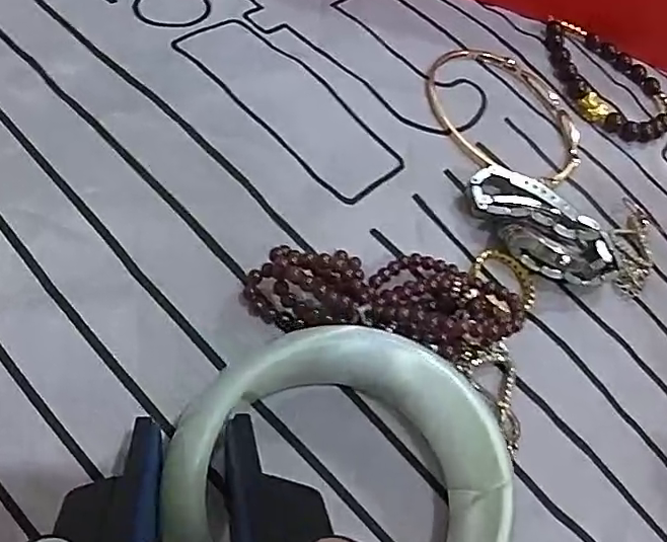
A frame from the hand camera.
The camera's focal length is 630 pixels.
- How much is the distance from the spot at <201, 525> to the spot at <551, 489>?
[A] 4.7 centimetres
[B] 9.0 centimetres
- [B] 9.0 centimetres
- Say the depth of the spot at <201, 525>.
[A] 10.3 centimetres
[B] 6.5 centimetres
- [A] 10.3 centimetres
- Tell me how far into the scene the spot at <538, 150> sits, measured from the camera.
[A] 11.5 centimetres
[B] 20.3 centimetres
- [B] 20.3 centimetres
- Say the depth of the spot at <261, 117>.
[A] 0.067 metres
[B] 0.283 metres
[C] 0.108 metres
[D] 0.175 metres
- [D] 0.175 metres
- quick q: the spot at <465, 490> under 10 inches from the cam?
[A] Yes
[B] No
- [A] Yes
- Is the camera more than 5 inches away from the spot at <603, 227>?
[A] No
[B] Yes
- [B] Yes
